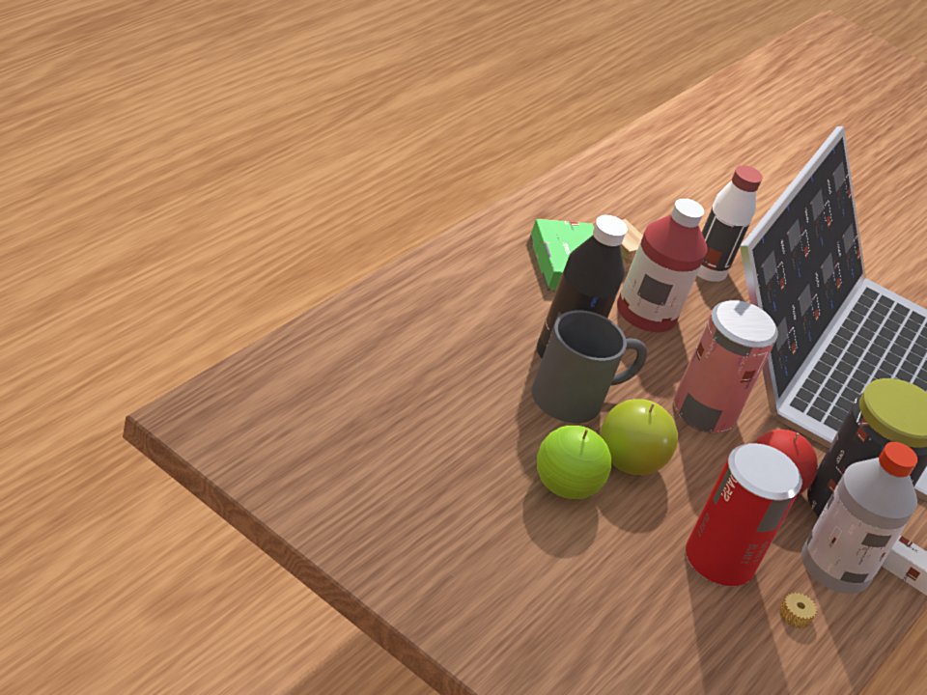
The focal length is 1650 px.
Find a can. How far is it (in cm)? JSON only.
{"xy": [724, 366], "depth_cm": 156.2}
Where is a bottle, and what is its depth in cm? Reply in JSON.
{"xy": [729, 222], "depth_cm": 176.4}
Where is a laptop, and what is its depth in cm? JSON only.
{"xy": [827, 304], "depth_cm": 176.5}
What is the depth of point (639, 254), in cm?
168.8
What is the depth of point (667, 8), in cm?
365.8
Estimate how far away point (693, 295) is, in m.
1.787
